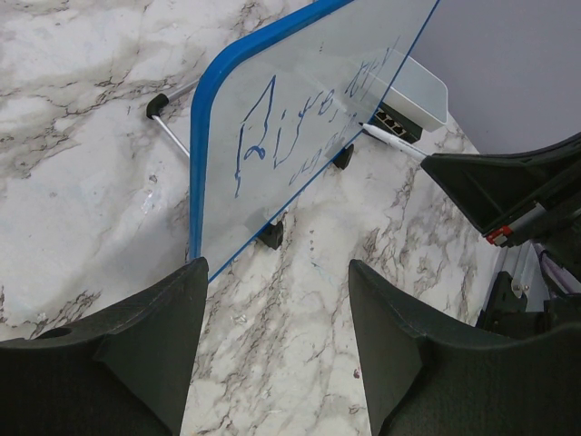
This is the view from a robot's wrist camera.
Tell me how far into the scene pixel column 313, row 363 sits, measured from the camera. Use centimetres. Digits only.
34.4
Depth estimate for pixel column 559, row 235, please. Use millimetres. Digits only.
273
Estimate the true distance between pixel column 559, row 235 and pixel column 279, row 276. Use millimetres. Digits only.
237
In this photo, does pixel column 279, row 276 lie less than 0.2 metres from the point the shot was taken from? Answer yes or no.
no
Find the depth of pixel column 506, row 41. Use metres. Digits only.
0.522
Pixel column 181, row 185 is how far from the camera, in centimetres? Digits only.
31.9
